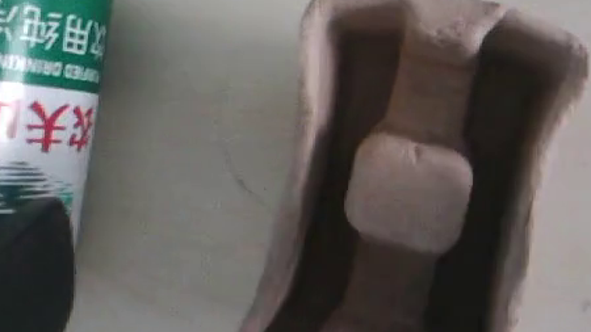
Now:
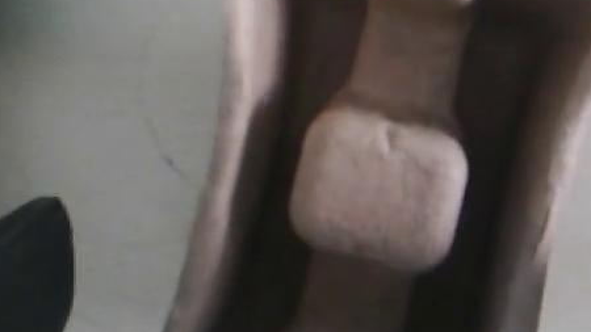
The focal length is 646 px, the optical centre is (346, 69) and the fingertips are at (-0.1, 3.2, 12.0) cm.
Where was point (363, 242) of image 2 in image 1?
[397, 230]
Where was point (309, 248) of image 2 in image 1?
[357, 238]
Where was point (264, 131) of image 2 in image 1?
[322, 151]
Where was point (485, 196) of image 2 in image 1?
[487, 203]
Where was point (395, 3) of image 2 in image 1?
[420, 56]
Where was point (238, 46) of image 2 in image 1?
[309, 86]
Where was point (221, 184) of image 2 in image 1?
[296, 186]
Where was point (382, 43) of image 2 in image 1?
[410, 86]
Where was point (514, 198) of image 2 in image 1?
[507, 201]
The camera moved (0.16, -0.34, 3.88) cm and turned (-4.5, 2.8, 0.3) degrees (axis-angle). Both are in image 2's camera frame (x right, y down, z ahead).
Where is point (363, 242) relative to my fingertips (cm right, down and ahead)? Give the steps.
In image 1: (397, 230)
Lens distortion: small
With the camera's turn undone = (397, 230) rotated by (4.5, -2.8, -0.3) degrees = (365, 176)
Shift in y = 176 − 242 = -66 px
Pixels from centre = 176 − 69 = 107 px
Depth = (focal length × move down − pixels from centre × move ahead) ÷ shift = (646 × (-0.34) − 107 × 3.88) ÷ (-66) = (-219.64 − 415.16) ÷ (-66) = -634.8 ÷ (-66) = 9.6 cm
Right of the camera = (x − centre x) × depth ÷ focal length = (363 − 346) × 9.6 ÷ 646 = 0.3 cm
Down from the camera = (y − centre y) × depth ÷ focal length = (242 − 69) × 9.6 ÷ 646 = 2.6 cm
From the fingertips = (right, down, depth) − fingertips = (0.3, 2.6, 9.6) − (-0.1, 3.2, 12.0) = (0.4, -0.6, -2.4) cm
Between the fingers? maybe
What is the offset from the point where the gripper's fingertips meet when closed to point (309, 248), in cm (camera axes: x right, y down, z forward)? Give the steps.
In image 1: (357, 238)
Lens distortion: small
With the camera's turn undone = (357, 238) rotated by (4.5, -2.8, -0.3) degrees = (326, 185)
Shift in y = 185 − 248 = -63 px
Pixels from centre = 185 − 69 = 116 px
Depth = (focal length × move down − pixels from centre × move ahead) ÷ shift = (646 × (-0.34) − 116 × 3.88) ÷ (-63) = (-219.64 − 450.08) ÷ (-63) = -669.72 ÷ (-63) = 10.6 cm
Right of the camera = (x − centre x) × depth ÷ focal length = (309 − 346) × 10.6 ÷ 646 = -0.6 cm
Down from the camera = (y − centre y) × depth ÷ focal length = (248 − 69) × 10.6 ÷ 646 = 2.9 cm
From the fingertips = (right, down, depth) − fingertips = (-0.6, 2.9, 10.6) − (-0.1, 3.2, 12.0) = (-0.5, -0.3, -1.4) cm
Between the fingers? yes
